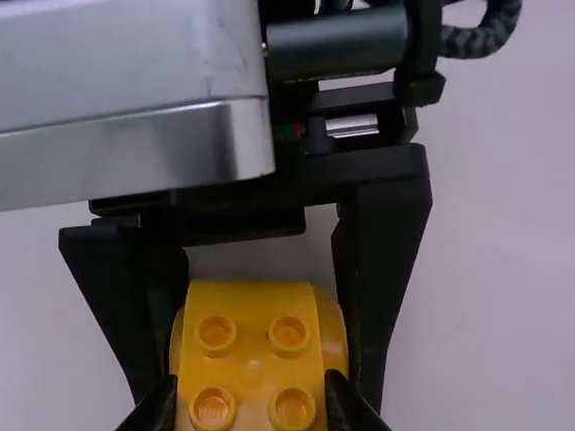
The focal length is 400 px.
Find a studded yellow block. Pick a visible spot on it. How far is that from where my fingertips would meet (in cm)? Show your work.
Where the fingertips would meet: pixel (252, 395), depth ≈ 9.5 cm
Studded yellow block: pixel (252, 352), depth ≈ 9.0 cm
Forward = object depth - fingertip depth = 9.0 - 9.5 = -0.5 cm
Right of the fingertips ≈ 0.0 cm
Down from the fingertips ≈ -1.2 cm
Distance = sqrt(forward^2 + right^2 + down^2) = sqrt((-0.5)^2 + 0.0^2 + (-1.2)^2) = 1.3 cm
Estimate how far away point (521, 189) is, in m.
0.19
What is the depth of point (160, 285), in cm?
11.4
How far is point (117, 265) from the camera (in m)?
0.10
